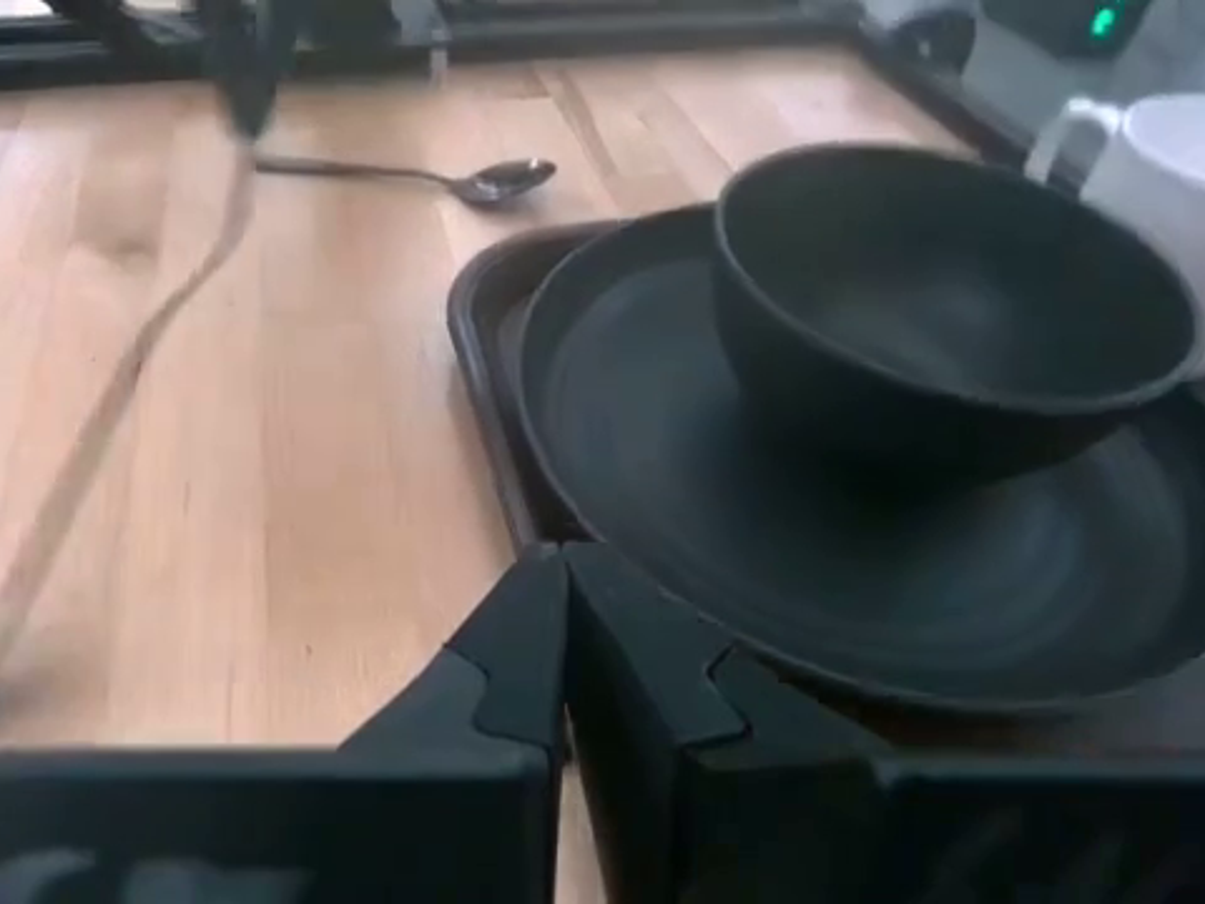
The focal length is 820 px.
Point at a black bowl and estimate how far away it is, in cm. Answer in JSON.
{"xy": [957, 325], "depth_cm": 30.9}
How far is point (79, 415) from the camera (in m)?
0.32
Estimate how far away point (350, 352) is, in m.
0.35
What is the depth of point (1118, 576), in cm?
26.2
